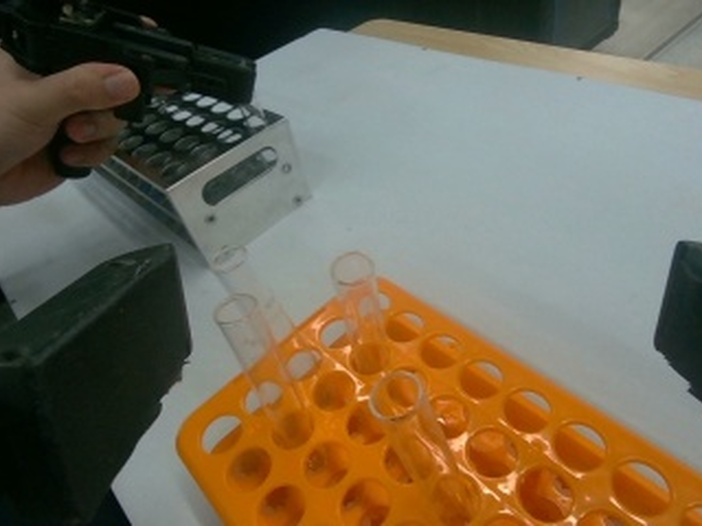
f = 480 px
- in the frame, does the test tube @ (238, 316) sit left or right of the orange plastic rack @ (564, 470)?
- left
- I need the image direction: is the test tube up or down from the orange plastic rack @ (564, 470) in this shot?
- up
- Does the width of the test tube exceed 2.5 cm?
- no
